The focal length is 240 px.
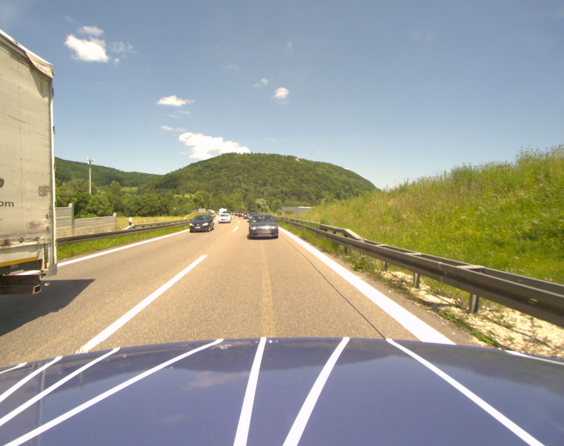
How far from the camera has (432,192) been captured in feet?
42.1

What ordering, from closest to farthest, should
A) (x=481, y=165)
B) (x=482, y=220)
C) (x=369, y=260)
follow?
(x=369, y=260) → (x=482, y=220) → (x=481, y=165)

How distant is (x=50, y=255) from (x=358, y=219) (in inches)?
584

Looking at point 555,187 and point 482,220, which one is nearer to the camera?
point 555,187

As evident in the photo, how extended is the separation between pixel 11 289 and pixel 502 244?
10673 mm

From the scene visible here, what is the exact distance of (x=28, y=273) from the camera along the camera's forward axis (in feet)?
10.5

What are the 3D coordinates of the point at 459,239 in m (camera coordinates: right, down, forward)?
(5.70, 0.53, 8.48)

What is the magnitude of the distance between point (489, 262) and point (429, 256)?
1.42 metres

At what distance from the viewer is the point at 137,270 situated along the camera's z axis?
7.12 m

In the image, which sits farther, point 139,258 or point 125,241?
point 125,241

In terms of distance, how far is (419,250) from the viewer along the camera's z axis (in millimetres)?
8445

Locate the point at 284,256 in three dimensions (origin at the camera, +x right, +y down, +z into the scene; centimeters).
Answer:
(4, 121, 913)

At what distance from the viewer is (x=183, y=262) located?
831 cm

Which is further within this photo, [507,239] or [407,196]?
[407,196]

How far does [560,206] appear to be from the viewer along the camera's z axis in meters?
7.54

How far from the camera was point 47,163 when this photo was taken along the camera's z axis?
3.52 m

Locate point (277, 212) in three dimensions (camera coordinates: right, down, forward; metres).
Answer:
(-0.99, -1.57, 36.42)

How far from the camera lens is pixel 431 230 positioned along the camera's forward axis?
1036cm

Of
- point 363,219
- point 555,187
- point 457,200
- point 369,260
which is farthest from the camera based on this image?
point 363,219

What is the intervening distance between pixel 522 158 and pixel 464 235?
237 inches

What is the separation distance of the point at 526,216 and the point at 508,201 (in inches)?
33.0

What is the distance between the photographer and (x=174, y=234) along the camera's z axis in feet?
63.9

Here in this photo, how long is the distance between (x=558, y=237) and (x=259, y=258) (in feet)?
25.4
